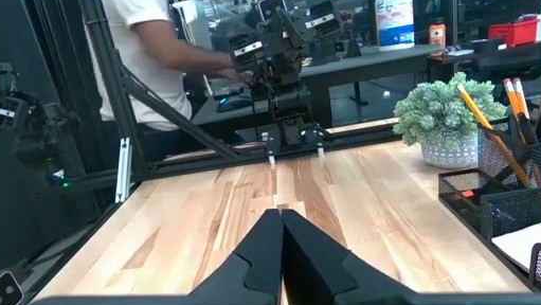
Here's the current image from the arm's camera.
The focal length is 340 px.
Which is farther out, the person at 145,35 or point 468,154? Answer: The person at 145,35.
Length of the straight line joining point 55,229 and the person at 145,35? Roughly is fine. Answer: I'd say 1.84 meters.
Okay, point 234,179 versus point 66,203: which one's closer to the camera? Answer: Point 234,179 is the nearer one.
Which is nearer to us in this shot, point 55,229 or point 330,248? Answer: Going with point 330,248.
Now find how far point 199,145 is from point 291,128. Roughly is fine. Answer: Approximately 0.29 meters.
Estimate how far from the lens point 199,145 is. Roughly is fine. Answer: Approximately 0.91 meters.
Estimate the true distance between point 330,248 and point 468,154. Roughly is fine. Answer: roughly 0.53 meters
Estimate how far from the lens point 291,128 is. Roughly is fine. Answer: 0.74 meters.
